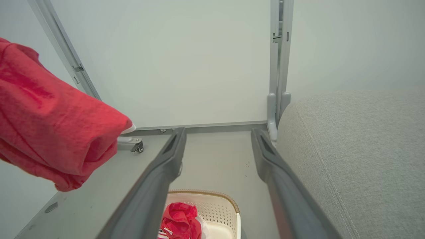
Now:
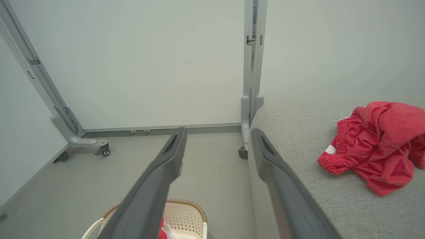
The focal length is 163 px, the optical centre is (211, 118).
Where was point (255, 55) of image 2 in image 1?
[282, 52]
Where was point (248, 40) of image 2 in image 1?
[274, 37]
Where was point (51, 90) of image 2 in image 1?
[93, 94]
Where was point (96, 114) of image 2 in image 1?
[130, 114]
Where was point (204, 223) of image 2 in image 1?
[237, 214]
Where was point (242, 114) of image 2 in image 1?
[269, 112]
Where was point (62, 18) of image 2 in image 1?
[102, 29]
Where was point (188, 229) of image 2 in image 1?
[219, 221]
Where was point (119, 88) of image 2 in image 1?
[151, 90]
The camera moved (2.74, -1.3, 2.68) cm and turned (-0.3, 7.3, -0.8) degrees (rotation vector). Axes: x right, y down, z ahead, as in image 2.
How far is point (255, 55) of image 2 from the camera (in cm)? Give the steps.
In image 1: (282, 52)
Lens distortion: small
Corrected for the turn = (282, 52) rotated by (0.3, -7.3, 0.8) degrees = (259, 55)
Parallax in x = 259 - 255 = 4 px, too small to triangulate
Depth ~ 69.3 cm
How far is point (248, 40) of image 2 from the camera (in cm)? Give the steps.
In image 1: (274, 37)
Lens distortion: small
Corrected for the turn = (274, 37) rotated by (0.3, -7.3, 0.8) degrees = (252, 40)
Parallax in x = 252 - 248 = 4 px, too small to triangulate
Depth ~ 66.5 cm
